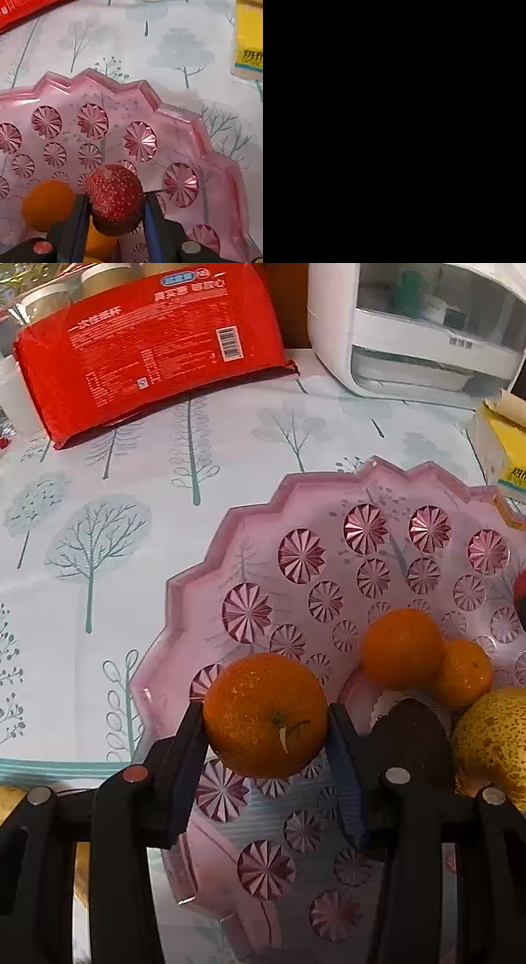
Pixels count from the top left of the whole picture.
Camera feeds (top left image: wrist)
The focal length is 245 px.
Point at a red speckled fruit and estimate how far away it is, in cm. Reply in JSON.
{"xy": [114, 198], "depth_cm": 10.5}
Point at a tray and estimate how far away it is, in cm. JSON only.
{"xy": [19, 102], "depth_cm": 20.1}
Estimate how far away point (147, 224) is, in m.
0.099
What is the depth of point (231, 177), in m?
0.121
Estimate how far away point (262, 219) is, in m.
0.162
